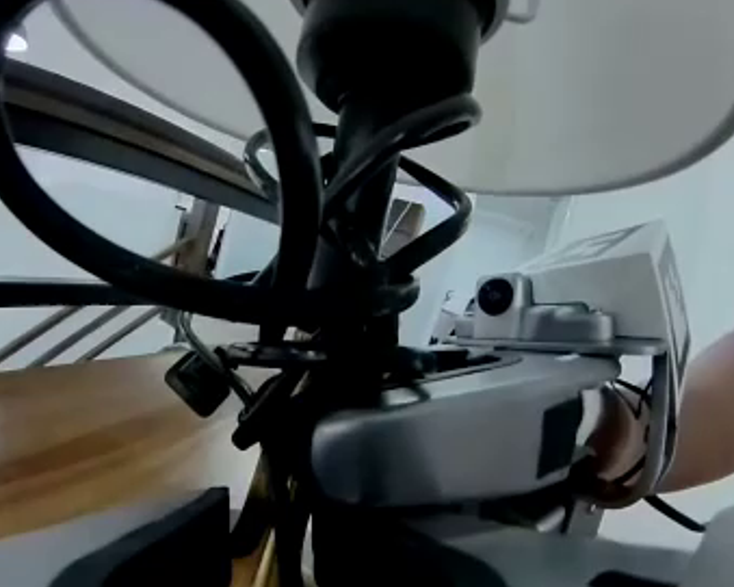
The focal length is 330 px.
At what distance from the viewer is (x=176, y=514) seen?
0.201ft

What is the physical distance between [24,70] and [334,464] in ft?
1.353

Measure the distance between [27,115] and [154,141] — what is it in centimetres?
15.4

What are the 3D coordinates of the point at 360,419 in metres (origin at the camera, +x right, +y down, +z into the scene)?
(-0.001, 0.025, 0.063)

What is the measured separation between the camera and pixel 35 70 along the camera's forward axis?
0.600ft

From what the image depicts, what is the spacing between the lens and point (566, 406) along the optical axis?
0.261ft

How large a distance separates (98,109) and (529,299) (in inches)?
16.48

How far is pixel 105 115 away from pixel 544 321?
42.4cm

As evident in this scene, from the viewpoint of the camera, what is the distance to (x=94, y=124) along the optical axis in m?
0.253

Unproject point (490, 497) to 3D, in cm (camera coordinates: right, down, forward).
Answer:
(3.2, 4.7, 7.1)

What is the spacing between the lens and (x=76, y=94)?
228 millimetres

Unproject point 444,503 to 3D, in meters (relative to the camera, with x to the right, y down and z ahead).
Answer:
(0.020, 0.046, 0.067)

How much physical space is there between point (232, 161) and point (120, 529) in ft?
1.695

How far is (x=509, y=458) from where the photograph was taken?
7.1 centimetres

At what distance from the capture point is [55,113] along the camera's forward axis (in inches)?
8.29

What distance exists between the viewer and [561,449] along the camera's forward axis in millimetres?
79

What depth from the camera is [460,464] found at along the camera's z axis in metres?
0.067
